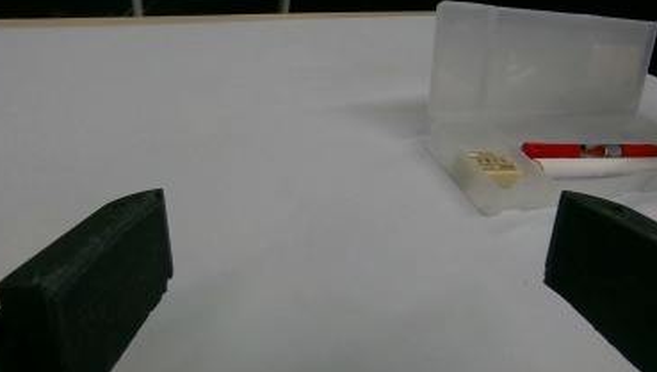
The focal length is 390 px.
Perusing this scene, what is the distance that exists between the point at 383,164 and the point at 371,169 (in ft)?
0.04

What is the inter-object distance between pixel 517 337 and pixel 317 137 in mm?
158

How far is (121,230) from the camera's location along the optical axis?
0.221ft

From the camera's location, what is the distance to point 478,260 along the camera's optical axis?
0.19 metres

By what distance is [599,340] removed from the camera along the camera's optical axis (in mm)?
167

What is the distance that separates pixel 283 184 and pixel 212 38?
216mm

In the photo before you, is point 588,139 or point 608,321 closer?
point 608,321

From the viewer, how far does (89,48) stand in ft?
1.00

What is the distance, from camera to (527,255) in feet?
0.66

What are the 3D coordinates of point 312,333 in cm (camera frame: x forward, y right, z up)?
(14.9, -0.6, -5.7)

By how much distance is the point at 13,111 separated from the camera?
227mm

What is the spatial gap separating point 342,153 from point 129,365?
0.524ft

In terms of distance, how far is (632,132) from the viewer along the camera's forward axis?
340 millimetres

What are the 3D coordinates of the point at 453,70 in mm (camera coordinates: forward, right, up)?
(250, 81, 75)

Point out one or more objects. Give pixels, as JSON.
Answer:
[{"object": "case", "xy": [517, 177]}]

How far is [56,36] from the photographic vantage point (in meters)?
0.31

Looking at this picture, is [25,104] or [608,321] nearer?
[608,321]

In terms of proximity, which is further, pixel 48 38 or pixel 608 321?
pixel 48 38
